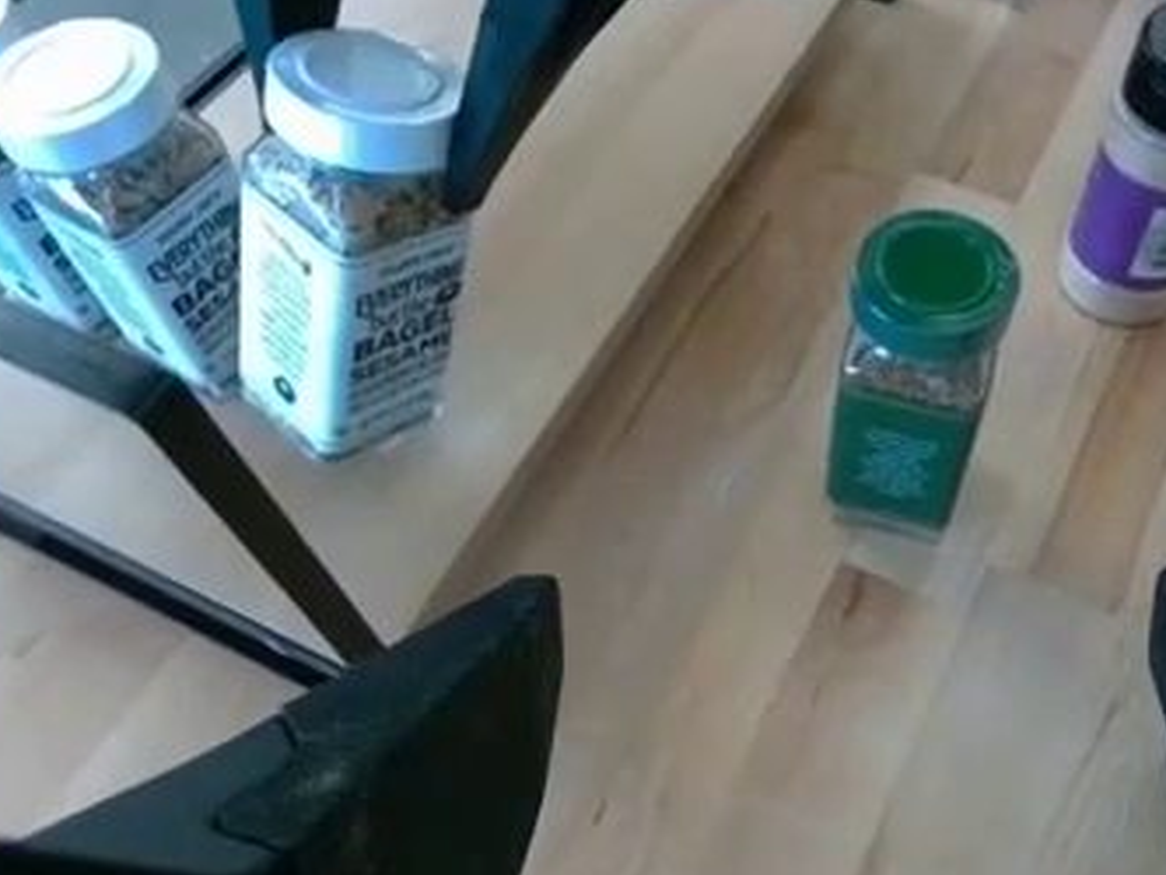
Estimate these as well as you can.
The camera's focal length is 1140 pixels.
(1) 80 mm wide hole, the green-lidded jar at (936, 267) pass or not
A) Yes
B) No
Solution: A)
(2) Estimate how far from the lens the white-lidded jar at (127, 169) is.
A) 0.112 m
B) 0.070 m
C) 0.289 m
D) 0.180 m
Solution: C)
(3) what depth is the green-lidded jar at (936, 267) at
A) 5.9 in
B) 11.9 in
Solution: B)
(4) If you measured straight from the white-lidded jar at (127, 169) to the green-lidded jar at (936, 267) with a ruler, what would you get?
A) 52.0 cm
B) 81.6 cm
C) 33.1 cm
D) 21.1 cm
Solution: D)
